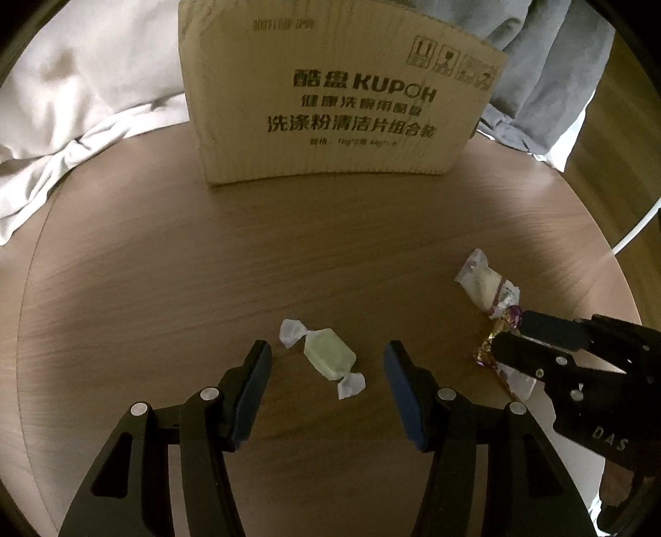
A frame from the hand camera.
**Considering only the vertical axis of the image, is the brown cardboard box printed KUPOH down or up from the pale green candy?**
Up.

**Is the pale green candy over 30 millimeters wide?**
No.

